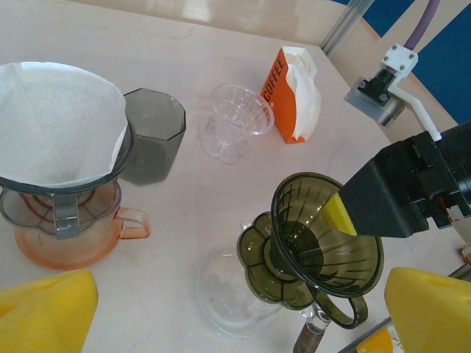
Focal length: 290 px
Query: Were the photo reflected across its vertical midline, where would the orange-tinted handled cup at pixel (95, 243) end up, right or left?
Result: right
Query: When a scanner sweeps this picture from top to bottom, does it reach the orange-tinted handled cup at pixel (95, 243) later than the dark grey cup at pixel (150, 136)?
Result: yes
